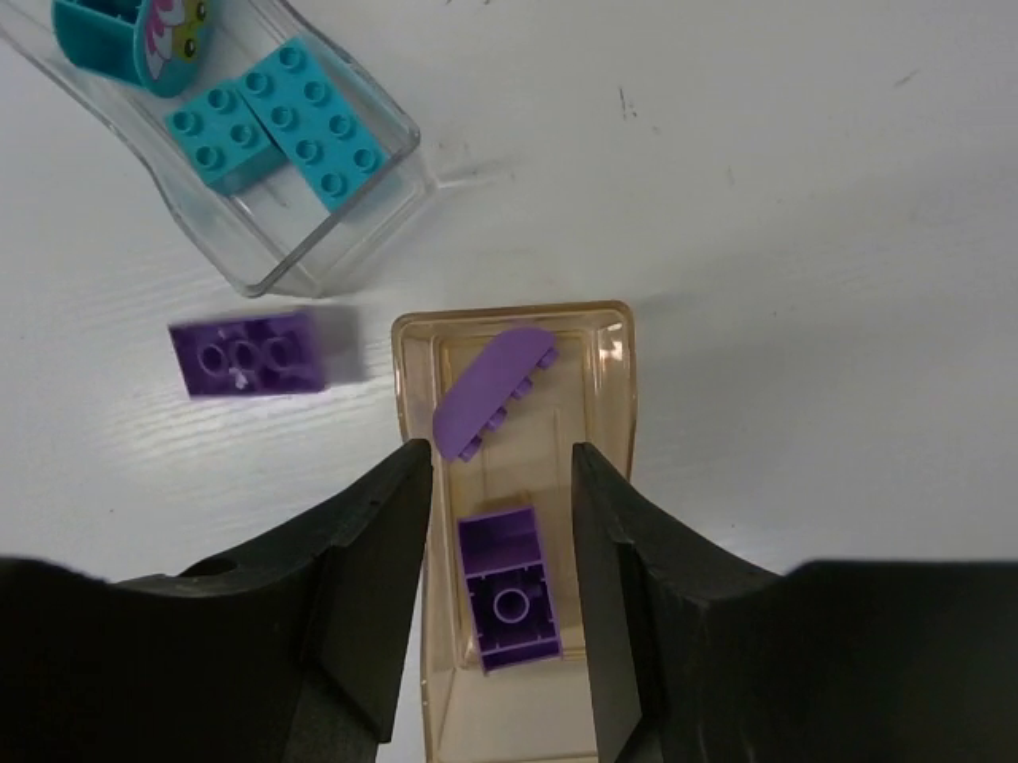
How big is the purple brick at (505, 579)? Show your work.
Physical span ≈ 5.6 cm
Edges: (492, 514), (523, 662)
Span in the image = √((523 - 492)² + (662 - 514)²) = 151 px
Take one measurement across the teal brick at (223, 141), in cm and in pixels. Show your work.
Physical span ≈ 3.0 cm
Edges: (192, 163), (256, 119)
Span in the image = √((256 - 192)² + (163 - 119)²) = 78 px
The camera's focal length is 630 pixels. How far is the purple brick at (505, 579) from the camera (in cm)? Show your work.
Depth = focal length × physical span / span in the image = 630 × 5.6 / 151 = 23.4 cm
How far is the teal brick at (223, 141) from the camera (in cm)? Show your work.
Depth = focal length × physical span / span in the image = 630 × 3.0 / 78 = 24.2 cm
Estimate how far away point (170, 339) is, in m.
0.267
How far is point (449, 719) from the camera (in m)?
0.237
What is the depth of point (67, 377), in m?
0.267
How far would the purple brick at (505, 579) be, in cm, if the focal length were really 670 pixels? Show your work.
Depth = focal length × physical span / span in the image = 670 × 5.6 / 151 = 24.8 cm
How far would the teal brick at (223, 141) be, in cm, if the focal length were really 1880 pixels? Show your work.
Depth = focal length × physical span / span in the image = 1880 × 3.0 / 78 = 72.3 cm
